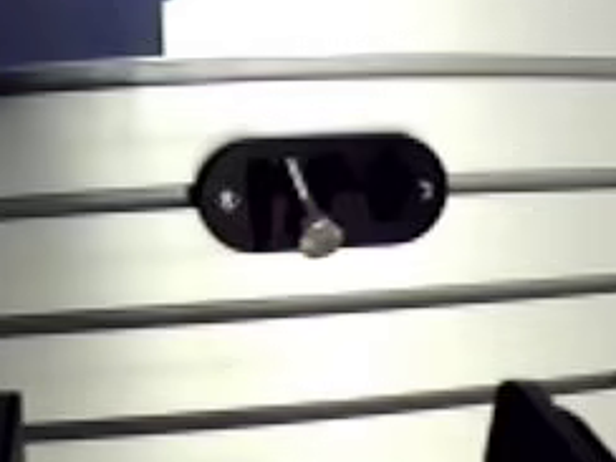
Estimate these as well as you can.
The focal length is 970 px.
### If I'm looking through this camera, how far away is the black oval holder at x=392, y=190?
From where the picture was taken, the black oval holder at x=392, y=190 is about 39.0 cm away.

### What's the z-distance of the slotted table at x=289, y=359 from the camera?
The depth of the slotted table at x=289, y=359 is 41.6 cm.

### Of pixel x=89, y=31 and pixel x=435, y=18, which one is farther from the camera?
Between pixel x=435, y=18 and pixel x=89, y=31, the one lying at greater depth is pixel x=435, y=18.

